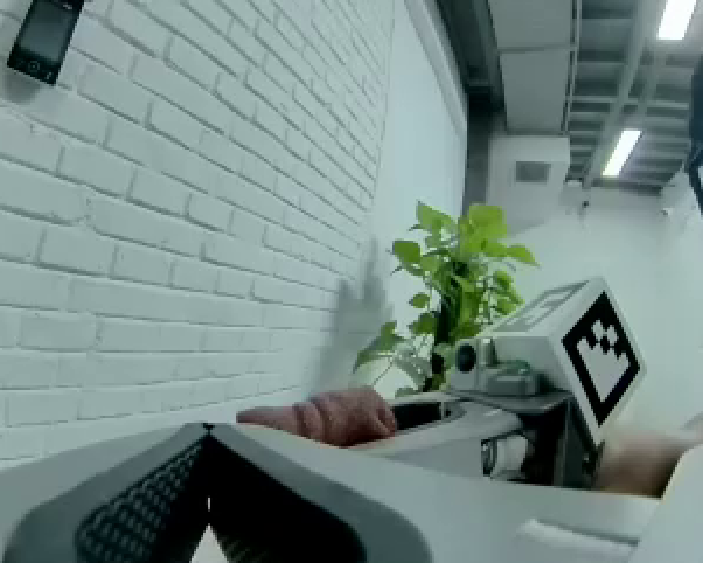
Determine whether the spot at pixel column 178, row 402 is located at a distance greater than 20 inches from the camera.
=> yes
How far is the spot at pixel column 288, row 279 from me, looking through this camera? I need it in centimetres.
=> 94.2 centimetres
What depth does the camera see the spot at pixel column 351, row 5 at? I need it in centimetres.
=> 107.1 centimetres
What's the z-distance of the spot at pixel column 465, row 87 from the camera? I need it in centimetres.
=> 341.9 centimetres
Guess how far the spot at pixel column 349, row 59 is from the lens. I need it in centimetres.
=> 108.7 centimetres
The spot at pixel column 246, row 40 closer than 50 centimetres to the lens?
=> no
